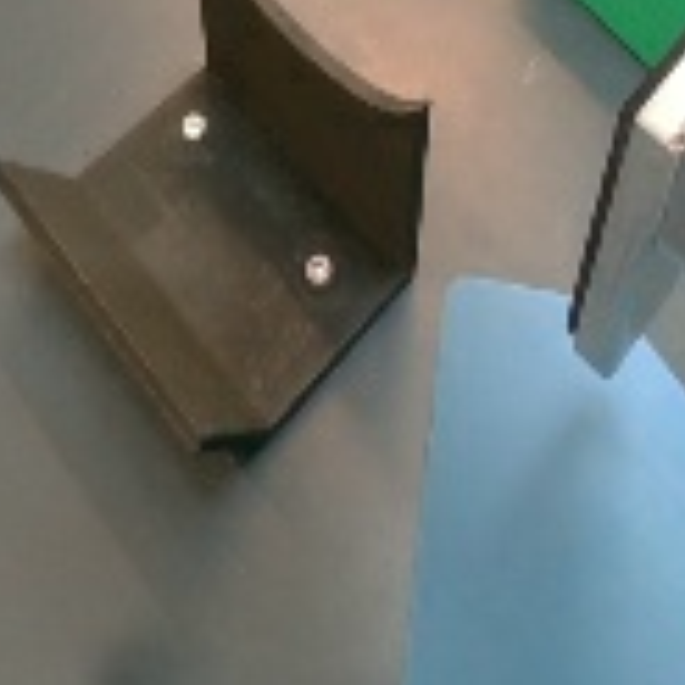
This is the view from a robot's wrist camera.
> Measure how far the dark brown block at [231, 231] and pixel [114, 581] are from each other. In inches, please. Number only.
4.3
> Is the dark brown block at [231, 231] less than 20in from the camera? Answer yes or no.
yes
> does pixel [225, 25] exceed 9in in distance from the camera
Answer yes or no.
yes
